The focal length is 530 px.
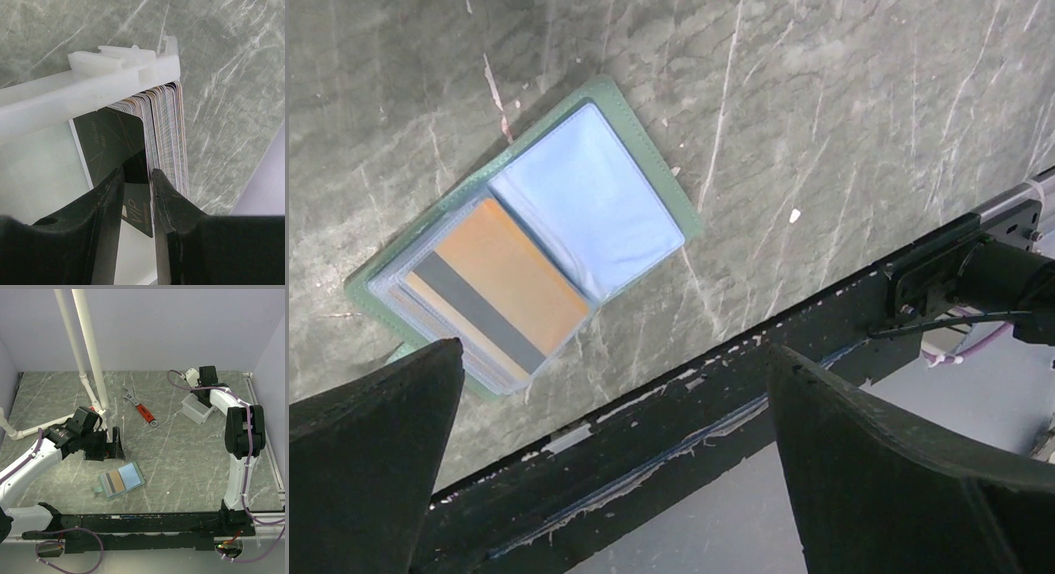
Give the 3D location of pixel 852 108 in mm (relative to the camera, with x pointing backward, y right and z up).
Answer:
(-360, 119, 118)

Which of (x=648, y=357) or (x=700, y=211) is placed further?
(x=648, y=357)

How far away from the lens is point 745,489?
18.35 inches

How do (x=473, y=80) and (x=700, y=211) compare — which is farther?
(x=700, y=211)

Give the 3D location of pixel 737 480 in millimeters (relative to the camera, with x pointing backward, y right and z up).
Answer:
(-454, 55, -165)

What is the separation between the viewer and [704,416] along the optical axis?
0.401m

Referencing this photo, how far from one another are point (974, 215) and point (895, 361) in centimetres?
14.7

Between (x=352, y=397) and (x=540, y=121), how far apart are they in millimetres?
177

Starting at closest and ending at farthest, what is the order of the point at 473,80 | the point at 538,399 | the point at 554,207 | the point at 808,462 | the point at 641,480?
the point at 808,462 < the point at 473,80 < the point at 554,207 < the point at 538,399 < the point at 641,480

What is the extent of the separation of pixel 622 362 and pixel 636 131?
0.149 metres

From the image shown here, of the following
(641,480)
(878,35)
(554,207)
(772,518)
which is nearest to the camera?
(554,207)

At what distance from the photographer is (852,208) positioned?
0.400 m

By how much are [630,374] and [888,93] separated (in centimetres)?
25.8

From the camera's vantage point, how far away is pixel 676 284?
0.338 meters

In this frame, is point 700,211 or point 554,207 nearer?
point 554,207

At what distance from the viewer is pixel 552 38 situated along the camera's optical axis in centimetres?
24.1

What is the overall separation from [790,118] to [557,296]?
0.596 ft

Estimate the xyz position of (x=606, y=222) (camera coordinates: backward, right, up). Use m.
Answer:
(-0.273, -0.034, 0.034)

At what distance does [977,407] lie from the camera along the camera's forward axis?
2.184 feet

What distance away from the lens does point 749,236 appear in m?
0.355

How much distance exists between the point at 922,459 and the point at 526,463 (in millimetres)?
297

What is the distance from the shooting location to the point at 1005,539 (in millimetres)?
57

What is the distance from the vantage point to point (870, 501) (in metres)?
0.086
